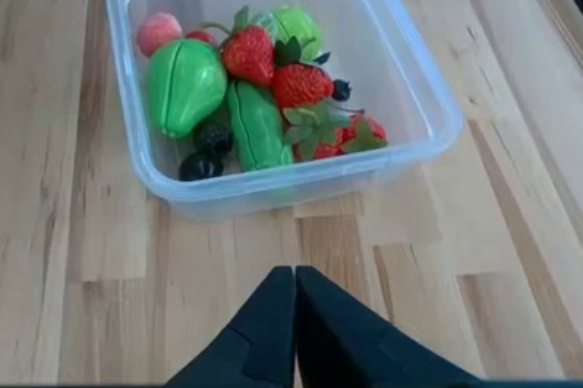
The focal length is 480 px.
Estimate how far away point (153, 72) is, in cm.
28.8
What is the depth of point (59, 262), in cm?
26.6
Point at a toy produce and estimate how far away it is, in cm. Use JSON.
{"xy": [255, 69], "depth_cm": 28.6}
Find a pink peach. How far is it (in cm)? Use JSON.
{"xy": [158, 30], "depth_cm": 29.9}
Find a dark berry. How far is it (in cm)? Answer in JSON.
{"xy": [201, 167], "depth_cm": 29.1}
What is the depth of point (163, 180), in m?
0.22
